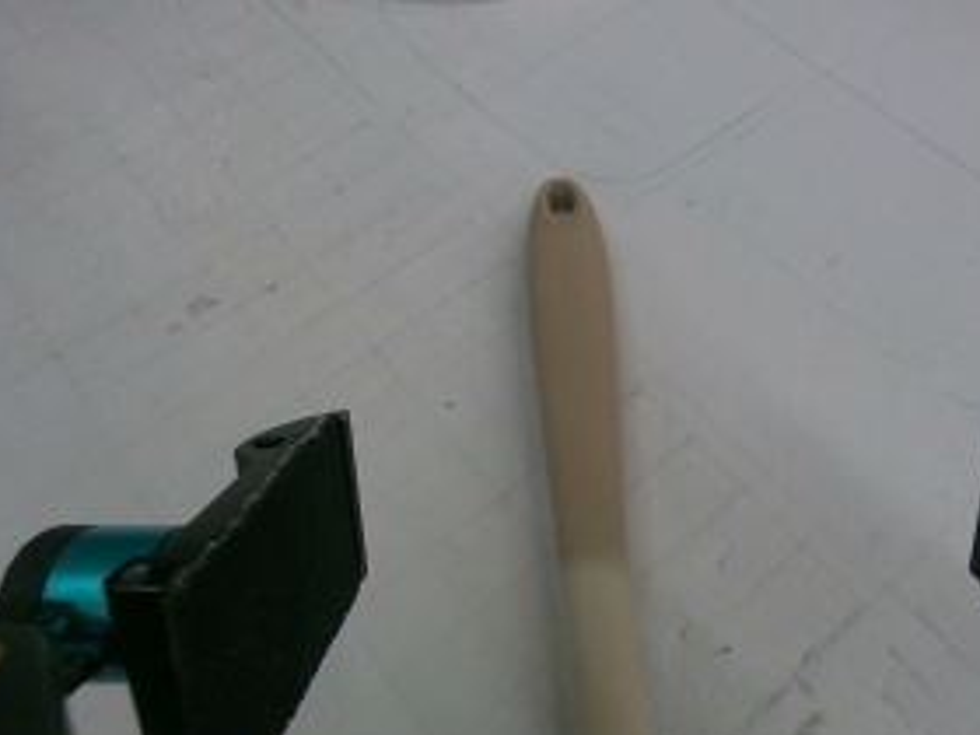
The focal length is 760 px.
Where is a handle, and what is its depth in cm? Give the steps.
Location: (593, 460)
Edges: (554, 512), (623, 507)
Span in pixels = sqrt((623 - 554)^2 + (512 - 507)^2) = 69 px
Real span: about 1.6 cm
Depth = focal length * real span / span in pixels = 760 * 1.6 / 69 = 17.6 cm
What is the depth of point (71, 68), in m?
0.265
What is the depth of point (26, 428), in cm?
19.6
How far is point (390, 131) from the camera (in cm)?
24.5
